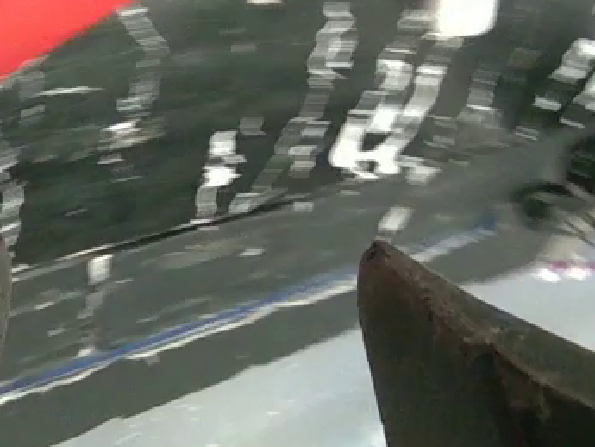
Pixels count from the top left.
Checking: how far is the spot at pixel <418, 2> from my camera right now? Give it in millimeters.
278 mm
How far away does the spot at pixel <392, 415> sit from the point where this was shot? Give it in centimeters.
13.3 cm
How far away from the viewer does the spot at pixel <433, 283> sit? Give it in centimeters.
11.9 cm
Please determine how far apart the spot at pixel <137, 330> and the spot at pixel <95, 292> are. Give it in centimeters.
4.0 cm
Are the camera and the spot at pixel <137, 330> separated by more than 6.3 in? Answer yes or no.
Yes
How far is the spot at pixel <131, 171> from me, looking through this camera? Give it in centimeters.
25.0 cm
